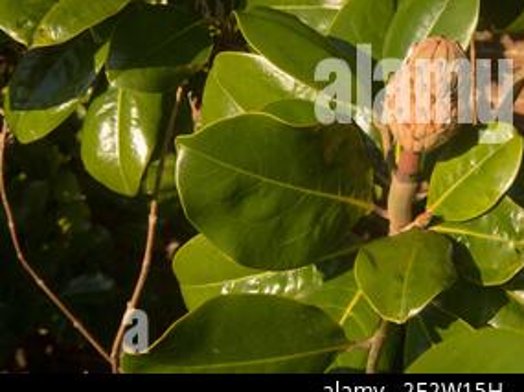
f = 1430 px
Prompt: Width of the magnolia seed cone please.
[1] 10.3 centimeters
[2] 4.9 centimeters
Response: [2]

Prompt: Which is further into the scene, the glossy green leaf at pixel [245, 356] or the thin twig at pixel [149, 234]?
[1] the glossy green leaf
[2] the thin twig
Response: [2]

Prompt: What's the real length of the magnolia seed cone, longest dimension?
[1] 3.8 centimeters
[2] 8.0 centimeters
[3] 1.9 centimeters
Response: [2]

